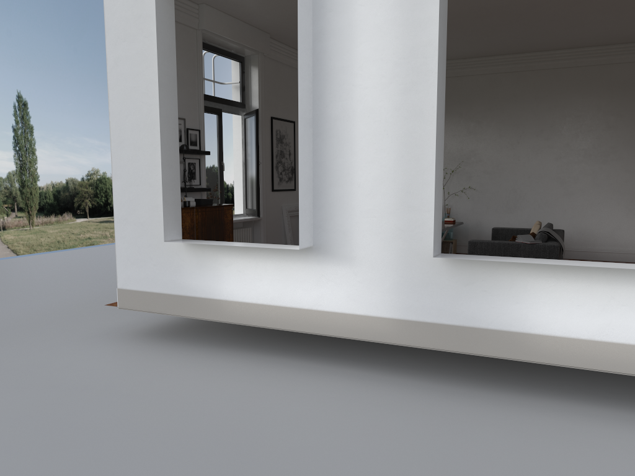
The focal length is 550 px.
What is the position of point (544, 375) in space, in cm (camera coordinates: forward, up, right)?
(548, -125, 226)

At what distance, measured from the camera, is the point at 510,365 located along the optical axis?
227 inches

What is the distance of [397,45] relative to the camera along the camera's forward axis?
489cm

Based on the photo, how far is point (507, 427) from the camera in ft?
14.2

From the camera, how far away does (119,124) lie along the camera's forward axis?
638 cm

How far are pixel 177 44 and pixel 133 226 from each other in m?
2.70

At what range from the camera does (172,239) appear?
602 cm

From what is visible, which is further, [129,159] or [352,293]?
[129,159]

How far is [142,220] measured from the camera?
6.39 metres

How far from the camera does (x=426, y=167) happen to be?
4901 millimetres

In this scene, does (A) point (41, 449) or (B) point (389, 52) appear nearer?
(A) point (41, 449)

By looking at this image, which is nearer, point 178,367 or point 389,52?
point 389,52

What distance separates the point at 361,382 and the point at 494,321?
1.39m

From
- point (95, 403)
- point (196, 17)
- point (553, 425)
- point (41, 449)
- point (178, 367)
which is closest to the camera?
point (41, 449)

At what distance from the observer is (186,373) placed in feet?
18.2

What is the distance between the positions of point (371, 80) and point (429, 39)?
0.60m

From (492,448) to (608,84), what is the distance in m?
8.69

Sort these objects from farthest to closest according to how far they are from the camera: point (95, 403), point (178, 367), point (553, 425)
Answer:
point (178, 367), point (95, 403), point (553, 425)

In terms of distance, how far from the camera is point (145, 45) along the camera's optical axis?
240 inches

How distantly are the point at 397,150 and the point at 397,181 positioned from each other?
27cm

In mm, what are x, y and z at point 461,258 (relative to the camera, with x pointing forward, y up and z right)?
(4586, -73, 1203)

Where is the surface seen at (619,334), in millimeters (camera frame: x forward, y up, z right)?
(4389, -679, 2414)

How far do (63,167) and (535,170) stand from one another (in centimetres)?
891
